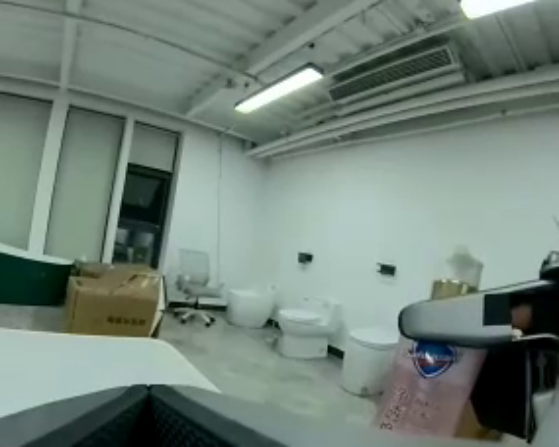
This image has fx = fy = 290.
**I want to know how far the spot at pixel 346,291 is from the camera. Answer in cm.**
360.8 cm

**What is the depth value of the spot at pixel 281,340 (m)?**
3.162 m

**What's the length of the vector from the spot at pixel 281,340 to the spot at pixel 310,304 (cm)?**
55.0 cm

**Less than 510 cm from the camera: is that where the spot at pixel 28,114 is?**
yes

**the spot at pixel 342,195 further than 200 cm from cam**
yes

